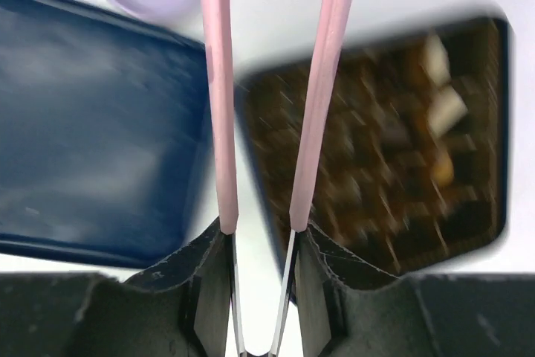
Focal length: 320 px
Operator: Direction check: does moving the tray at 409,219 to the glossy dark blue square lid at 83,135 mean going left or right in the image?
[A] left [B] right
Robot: [A] left
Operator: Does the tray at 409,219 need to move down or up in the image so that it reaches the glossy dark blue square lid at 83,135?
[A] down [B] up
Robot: [B] up
